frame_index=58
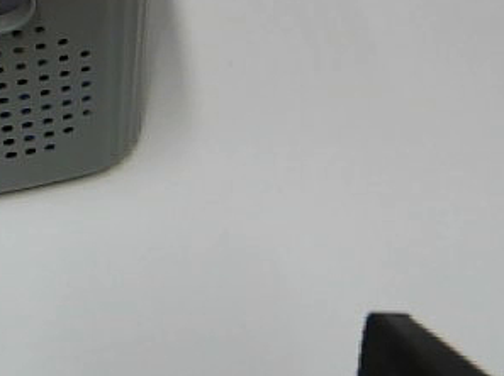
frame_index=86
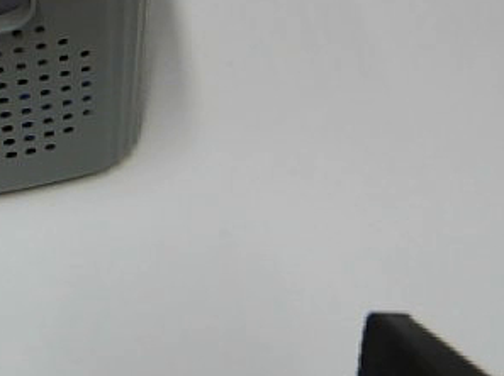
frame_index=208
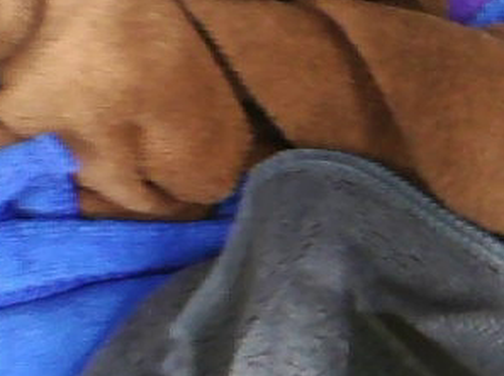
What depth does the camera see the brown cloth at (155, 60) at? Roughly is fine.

182 mm

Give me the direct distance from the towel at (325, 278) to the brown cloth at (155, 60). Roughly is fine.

67 mm

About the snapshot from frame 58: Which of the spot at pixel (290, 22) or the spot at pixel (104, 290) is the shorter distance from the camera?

the spot at pixel (104, 290)

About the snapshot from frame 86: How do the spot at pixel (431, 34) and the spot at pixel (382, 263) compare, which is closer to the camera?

the spot at pixel (382, 263)

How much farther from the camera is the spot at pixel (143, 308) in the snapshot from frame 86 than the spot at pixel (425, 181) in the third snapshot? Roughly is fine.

232 mm

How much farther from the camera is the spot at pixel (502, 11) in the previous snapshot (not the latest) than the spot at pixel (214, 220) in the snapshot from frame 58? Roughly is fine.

147 mm

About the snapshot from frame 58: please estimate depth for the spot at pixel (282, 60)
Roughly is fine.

547 mm

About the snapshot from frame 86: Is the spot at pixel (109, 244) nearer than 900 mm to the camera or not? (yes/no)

yes

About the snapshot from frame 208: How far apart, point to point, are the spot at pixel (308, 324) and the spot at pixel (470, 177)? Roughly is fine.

54 mm

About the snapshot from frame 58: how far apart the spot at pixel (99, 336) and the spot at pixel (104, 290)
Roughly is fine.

26 mm

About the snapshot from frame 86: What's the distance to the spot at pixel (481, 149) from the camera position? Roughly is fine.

514 mm

